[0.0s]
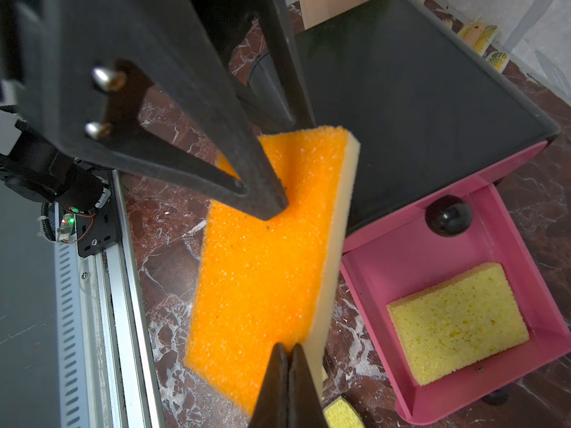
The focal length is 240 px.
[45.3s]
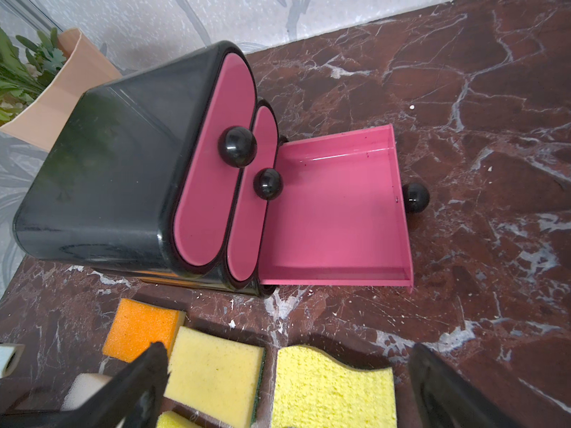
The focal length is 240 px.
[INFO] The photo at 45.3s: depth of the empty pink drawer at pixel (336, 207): 29.9 centimetres
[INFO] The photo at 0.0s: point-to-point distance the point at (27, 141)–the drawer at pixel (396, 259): 47.4 centimetres
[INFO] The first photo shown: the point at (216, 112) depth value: 6.7 centimetres
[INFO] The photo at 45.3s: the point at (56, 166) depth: 22.6 centimetres
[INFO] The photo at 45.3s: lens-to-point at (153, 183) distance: 16.3 centimetres
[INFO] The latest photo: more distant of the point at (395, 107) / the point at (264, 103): the point at (395, 107)
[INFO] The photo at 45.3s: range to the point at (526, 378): 19.2 centimetres
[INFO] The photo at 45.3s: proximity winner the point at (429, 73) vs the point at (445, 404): the point at (445, 404)
